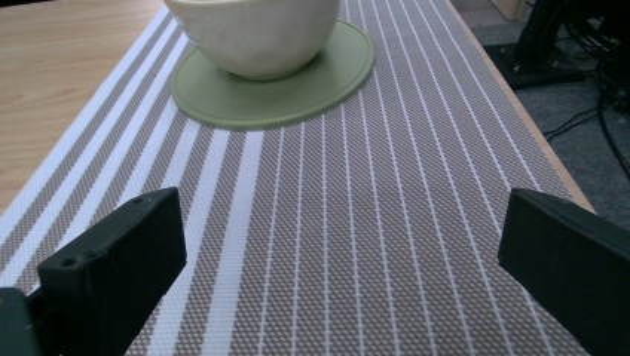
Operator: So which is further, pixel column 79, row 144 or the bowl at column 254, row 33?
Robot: pixel column 79, row 144
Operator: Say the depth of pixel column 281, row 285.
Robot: 0.138 m
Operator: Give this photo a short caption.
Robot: A pale bowl sits on a green plate on a striped placemat in front of a robot gripper.
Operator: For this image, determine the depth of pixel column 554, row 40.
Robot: 1.191 m
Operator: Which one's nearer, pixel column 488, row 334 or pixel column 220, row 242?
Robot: pixel column 488, row 334
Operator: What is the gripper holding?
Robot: The gripper isn't holding anything.
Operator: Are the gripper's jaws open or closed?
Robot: The gripper's jaws are wide open.
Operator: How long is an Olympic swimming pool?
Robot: An Olympic swimming pool is 50 metres long.
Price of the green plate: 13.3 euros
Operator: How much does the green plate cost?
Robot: The green plate costs 13.3 euros.
